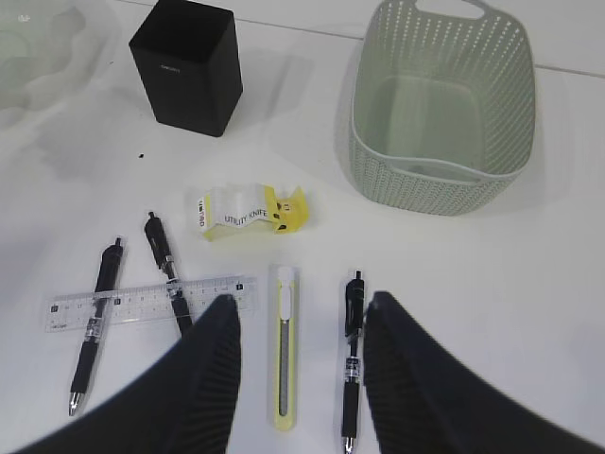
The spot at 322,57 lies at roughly 54.9cm from the camera.
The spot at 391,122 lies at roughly 50.2cm from the camera.
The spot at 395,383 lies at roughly 9.0cm from the camera.
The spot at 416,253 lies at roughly 42.4cm from the camera.
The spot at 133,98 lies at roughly 51.1cm from the camera.
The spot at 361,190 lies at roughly 44.7cm from the camera.
